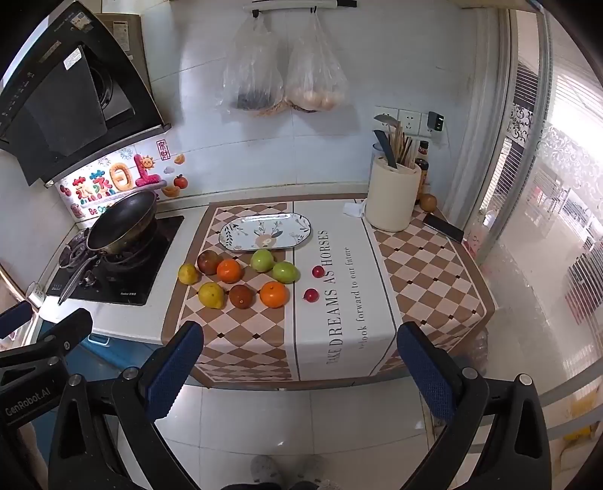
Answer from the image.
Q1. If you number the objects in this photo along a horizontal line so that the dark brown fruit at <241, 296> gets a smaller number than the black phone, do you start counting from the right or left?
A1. left

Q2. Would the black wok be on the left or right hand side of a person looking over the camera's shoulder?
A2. left

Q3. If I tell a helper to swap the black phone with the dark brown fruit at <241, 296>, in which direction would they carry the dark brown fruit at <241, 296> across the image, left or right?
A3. right

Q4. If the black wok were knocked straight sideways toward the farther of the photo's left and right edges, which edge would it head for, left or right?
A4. right

